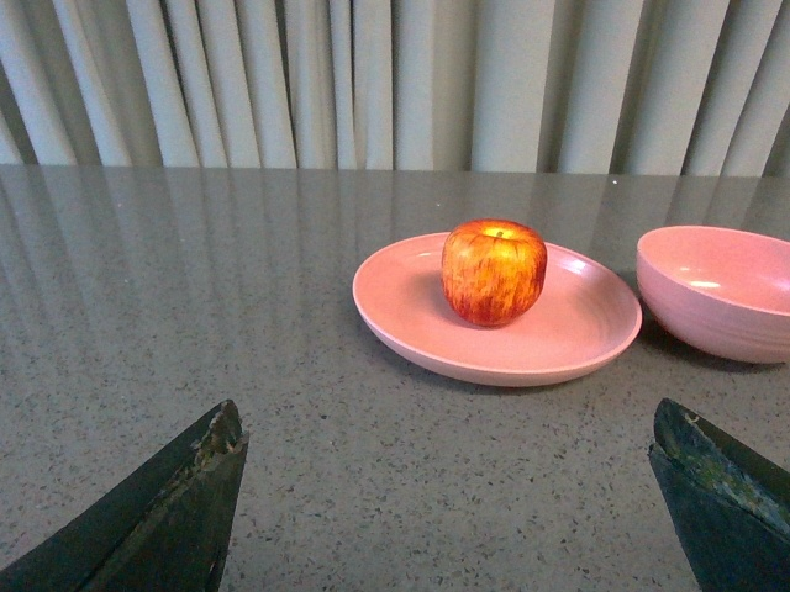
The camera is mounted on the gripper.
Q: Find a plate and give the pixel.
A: column 409, row 296
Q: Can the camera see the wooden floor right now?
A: no
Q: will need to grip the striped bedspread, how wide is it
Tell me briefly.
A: This photo doesn't show any striped bedspread.
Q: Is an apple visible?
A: yes
